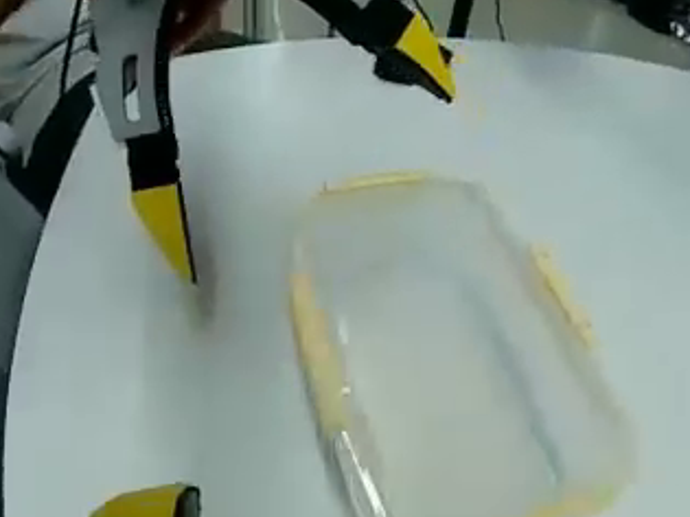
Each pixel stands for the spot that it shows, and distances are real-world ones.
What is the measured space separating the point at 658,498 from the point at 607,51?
3.07 m

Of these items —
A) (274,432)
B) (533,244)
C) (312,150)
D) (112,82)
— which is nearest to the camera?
(112,82)

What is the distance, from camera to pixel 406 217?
1.051 feet

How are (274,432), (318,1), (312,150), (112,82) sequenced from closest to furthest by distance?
1. (112,82)
2. (318,1)
3. (274,432)
4. (312,150)

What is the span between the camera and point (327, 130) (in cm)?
39.1

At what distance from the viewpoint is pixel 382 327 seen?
0.26 meters

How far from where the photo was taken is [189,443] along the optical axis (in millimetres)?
214

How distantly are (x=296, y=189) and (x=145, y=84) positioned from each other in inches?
6.86

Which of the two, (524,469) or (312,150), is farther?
(312,150)

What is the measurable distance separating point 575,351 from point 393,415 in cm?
11.8

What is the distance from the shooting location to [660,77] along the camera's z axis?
0.56m

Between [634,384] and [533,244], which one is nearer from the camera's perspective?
[634,384]

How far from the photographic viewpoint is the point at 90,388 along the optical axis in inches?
9.11

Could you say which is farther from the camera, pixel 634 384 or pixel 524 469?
pixel 634 384

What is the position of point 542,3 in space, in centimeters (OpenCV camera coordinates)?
(139.9, -200.7, 293.3)

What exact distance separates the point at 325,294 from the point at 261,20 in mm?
1768

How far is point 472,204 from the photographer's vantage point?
1.087ft

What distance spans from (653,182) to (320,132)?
0.32 meters

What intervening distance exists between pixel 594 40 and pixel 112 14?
325.3 cm

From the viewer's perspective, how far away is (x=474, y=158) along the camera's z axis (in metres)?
0.37

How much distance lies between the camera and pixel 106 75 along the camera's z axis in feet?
0.55

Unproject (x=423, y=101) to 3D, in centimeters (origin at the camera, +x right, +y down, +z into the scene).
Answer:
(7.2, -15.4, 43.0)

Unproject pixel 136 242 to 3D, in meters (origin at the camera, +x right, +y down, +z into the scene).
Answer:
(-0.148, -0.012, 0.302)
